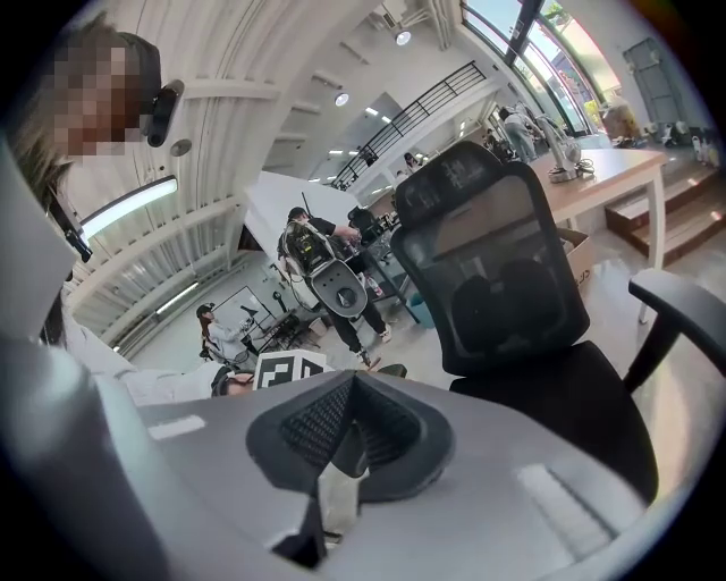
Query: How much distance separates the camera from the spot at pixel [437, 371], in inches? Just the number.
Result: 41.0
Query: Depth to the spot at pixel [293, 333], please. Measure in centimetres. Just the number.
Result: 358.3
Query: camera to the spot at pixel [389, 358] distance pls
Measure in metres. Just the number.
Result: 1.486
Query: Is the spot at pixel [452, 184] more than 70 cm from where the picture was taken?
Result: no
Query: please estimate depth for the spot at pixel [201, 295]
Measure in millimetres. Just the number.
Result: 3715
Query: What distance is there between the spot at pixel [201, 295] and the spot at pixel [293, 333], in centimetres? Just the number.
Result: 295.7
